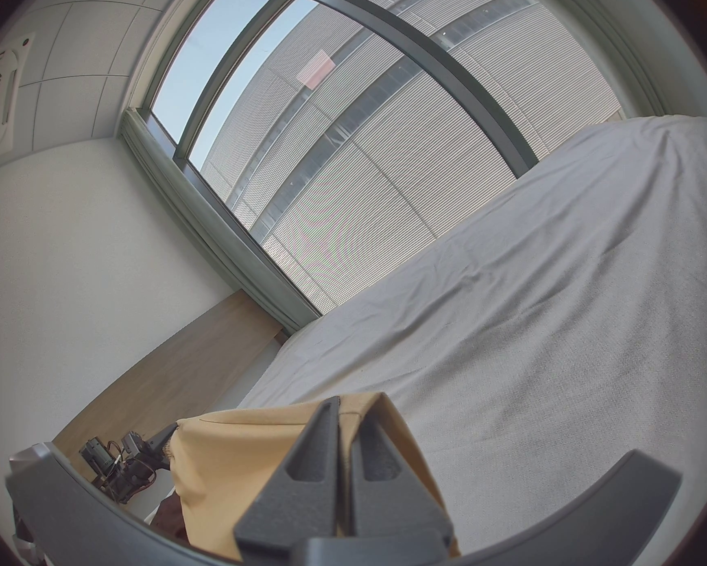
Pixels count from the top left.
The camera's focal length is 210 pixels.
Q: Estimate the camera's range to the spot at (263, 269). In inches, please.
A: Close to 47.5 in.
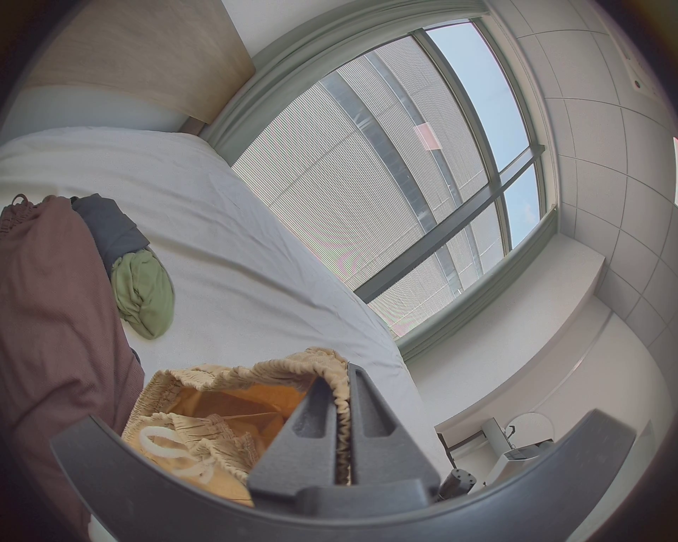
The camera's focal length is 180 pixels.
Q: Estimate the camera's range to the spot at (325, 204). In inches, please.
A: Close to 47.1 in.
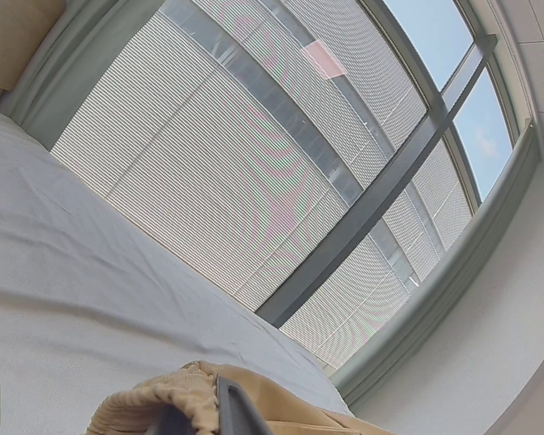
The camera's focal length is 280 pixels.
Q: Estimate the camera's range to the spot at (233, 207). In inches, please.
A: Close to 51.9 in.
